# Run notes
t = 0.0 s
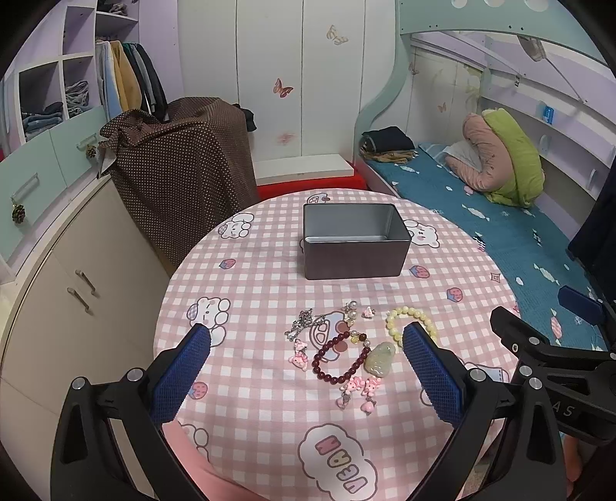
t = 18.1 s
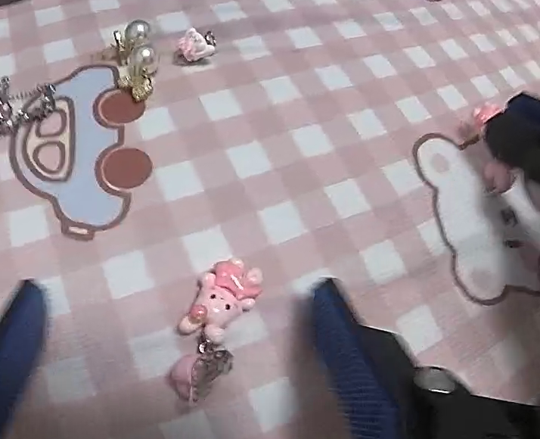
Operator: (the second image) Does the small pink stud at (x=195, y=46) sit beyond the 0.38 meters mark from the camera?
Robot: No.
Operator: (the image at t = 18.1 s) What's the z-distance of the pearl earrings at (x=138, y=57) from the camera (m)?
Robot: 0.157
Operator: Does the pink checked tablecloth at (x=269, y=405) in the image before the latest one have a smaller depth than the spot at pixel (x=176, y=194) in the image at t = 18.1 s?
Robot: No.
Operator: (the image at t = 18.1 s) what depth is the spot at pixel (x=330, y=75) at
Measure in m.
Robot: 0.178
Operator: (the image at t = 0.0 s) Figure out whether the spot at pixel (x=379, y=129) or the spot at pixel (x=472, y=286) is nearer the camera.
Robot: spot at pixel (x=472, y=286)
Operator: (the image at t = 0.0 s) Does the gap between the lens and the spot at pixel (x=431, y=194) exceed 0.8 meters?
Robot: Yes.
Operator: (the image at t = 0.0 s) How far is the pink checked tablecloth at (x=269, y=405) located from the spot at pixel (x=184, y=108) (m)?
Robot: 1.378
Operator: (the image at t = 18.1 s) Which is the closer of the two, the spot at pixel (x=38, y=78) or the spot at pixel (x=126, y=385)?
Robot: spot at pixel (x=126, y=385)
